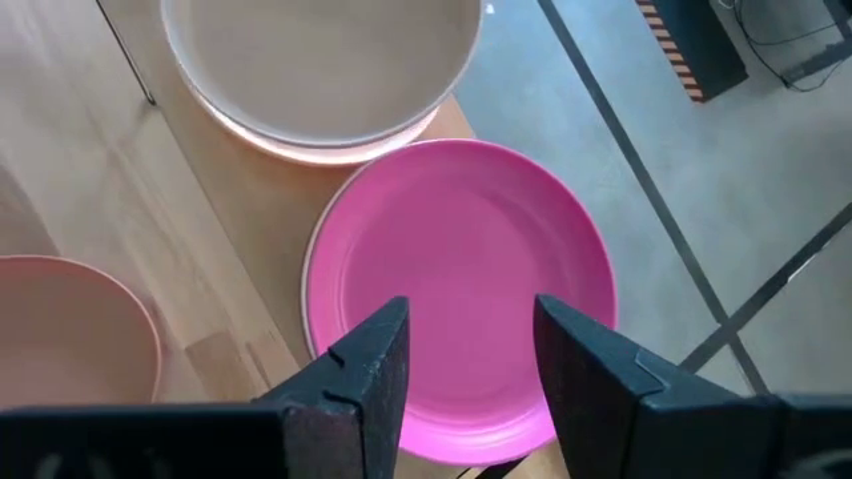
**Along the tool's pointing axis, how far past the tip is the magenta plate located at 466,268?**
Around 6.7 inches.

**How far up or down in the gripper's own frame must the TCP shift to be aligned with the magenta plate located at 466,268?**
Down by 2.5 inches.

